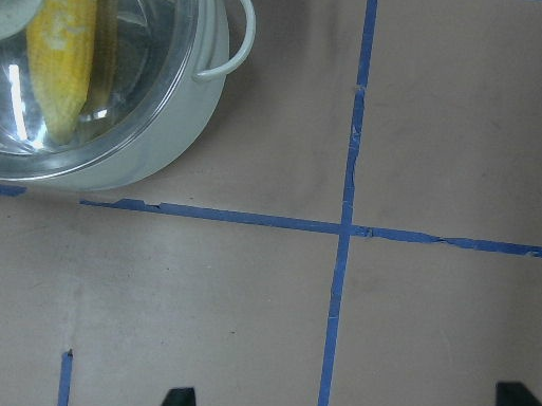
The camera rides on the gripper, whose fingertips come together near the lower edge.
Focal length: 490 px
quick check: the pot at (168, 144) left or right of the tool tip
A: right
B: left
=> B
tcp to the pot at (168, 144) along the approach axis, how far
A: 45.2 centimetres
B: 22.3 centimetres
C: 11.0 centimetres
=> B
Work out whether, in its camera frame, the gripper shifts up or down to point straight at the pot at (168, 144).
A: up
B: down
=> A
